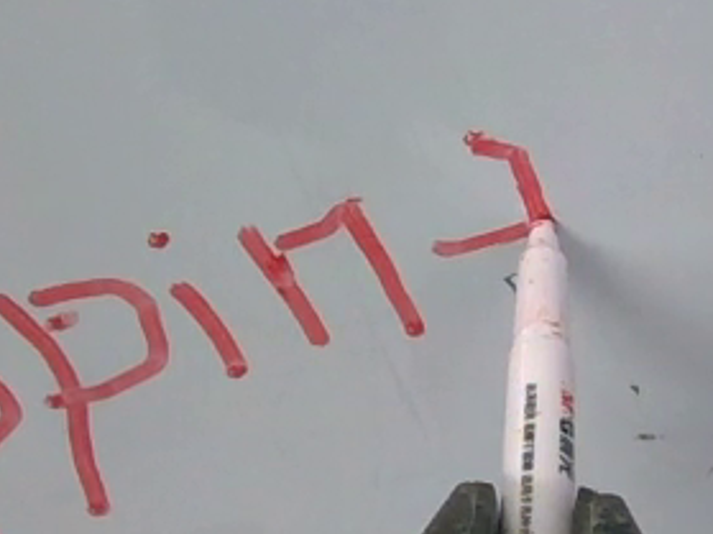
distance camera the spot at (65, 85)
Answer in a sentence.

The distance between the lens and the spot at (65, 85) is 168 mm.

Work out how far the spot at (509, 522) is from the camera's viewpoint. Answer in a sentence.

Measured from the camera, the spot at (509, 522) is 136 mm away.

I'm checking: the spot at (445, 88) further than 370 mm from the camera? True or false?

False.

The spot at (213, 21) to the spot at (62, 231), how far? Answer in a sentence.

The estimated distance from the spot at (62, 231) to the spot at (213, 21) is 41 mm.

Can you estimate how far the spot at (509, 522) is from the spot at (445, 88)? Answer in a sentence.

In the real scene, the spot at (445, 88) and the spot at (509, 522) are separated by 67 mm, point to point.

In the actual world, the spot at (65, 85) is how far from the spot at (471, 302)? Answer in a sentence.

The real-world distance between the spot at (65, 85) and the spot at (471, 302) is approximately 71 mm.

